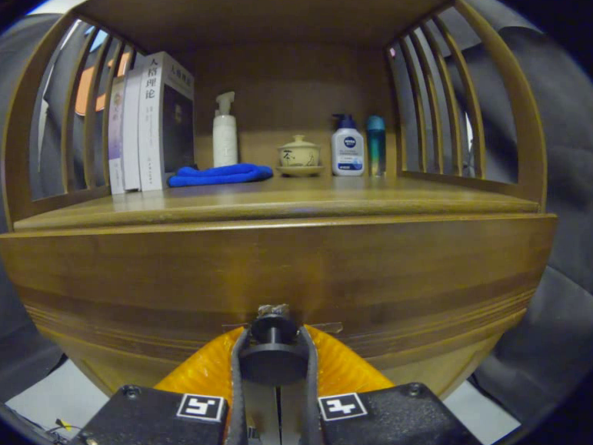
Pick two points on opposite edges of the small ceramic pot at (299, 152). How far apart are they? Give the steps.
Real span ≈ 6.9 cm
Opposite edges: (278, 150), (319, 150)
Span in the image = 319 - 278 = 41 px
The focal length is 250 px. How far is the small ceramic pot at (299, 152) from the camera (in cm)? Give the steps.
Depth = focal length * real span / span in the image = 250 * 6.9 / 41 = 42.1 cm
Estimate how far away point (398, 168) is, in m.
0.449
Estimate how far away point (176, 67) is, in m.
0.313
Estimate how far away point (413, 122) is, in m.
0.372
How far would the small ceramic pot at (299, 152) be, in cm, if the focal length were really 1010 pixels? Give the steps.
Depth = focal length * real span / span in the image = 1010 * 6.9 / 41 = 170.0 cm
